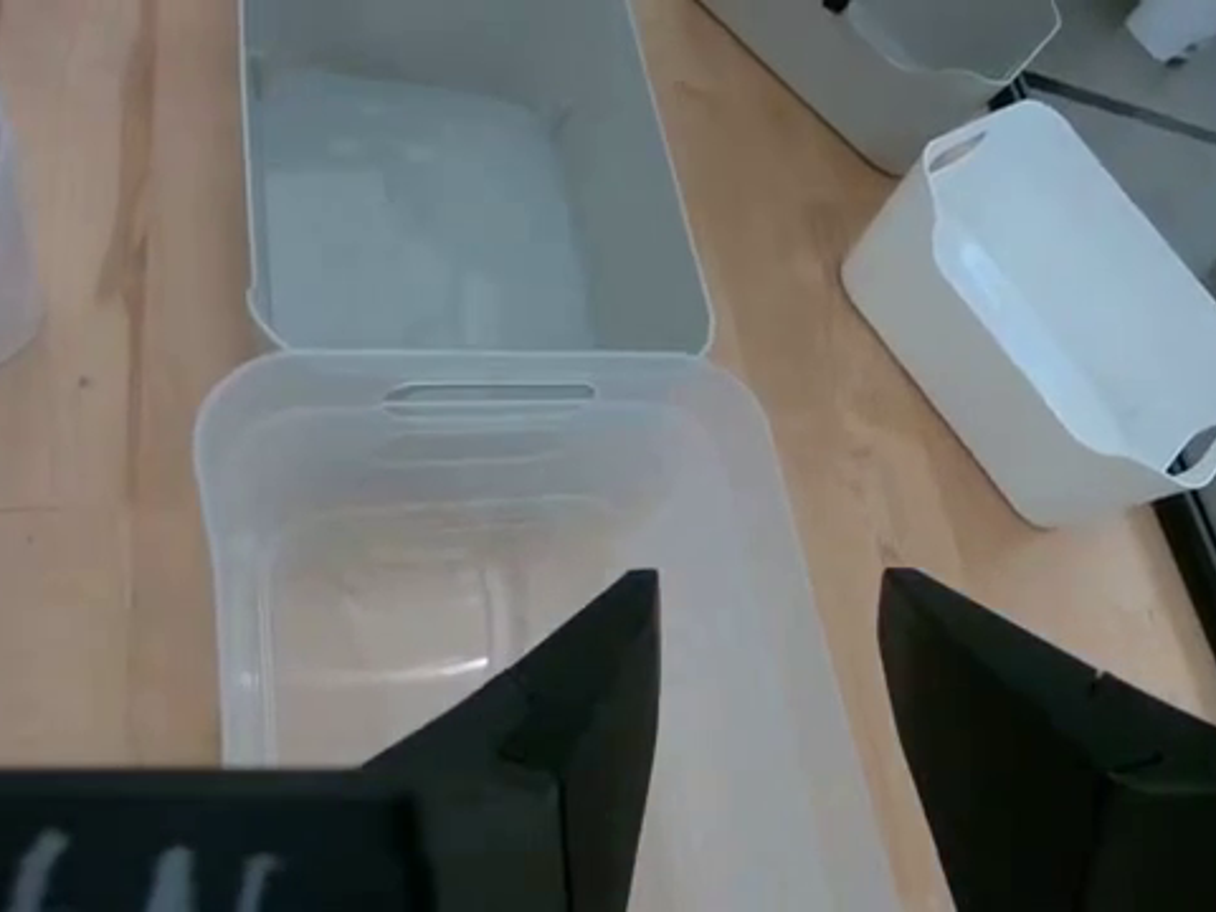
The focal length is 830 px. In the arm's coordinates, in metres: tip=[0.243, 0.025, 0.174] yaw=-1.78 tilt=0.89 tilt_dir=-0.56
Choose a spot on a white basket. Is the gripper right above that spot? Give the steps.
White basket: pixel (1072, 350)
Going straight down, the gripper lands at: (504, 751)
Gap right in the image ≈ 0.307 m
Gap up in the image ≈ 0.237 m
Image right, in the arm's axes = (cos(yaw), sin(yaw)) = (cos(-1.78), sin(-1.78)) = (-0.208, -0.978)
Image up, in the arm's axes = (-sin(yaw), cos(yaw)) = (0.978, -0.208)
Move = gap right · image right + gap up · image up = 0.307 · (-0.208, -0.978) + 0.237 · (0.978, -0.208) = (0.168, -0.350) m
Goal = tip + move = (0.243, 0.025) + (0.168, -0.350) = (0.411, -0.325) m
Distance to move = √(0.168² + (-0.350)²) = 0.388 m
Lined up (within 0.02 m)? 0.388 ≥ 0.02, so no
